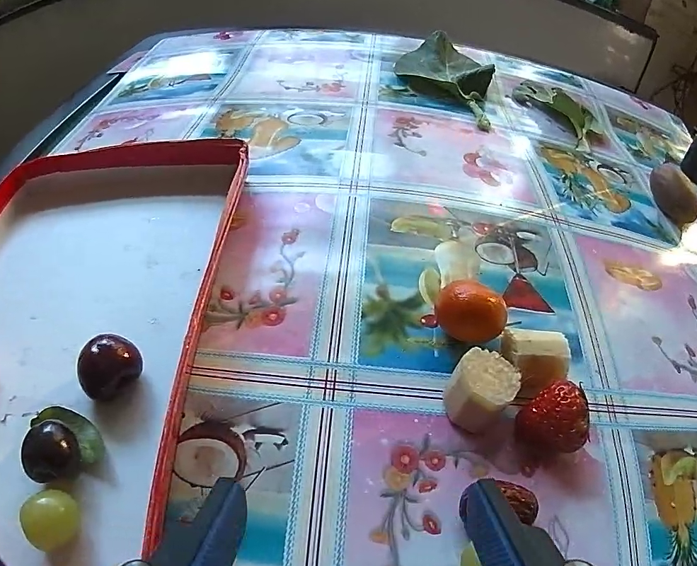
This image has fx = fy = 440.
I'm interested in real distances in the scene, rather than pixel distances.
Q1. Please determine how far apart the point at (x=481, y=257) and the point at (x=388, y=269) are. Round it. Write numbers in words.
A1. six centimetres

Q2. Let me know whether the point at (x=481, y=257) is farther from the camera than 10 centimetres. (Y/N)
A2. Y

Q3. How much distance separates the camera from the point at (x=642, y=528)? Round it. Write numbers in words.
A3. fourteen centimetres

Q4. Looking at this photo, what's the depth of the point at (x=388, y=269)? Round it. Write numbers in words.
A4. twenty-four centimetres

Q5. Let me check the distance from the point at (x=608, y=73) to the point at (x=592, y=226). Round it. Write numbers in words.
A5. one hundred twenty-four centimetres

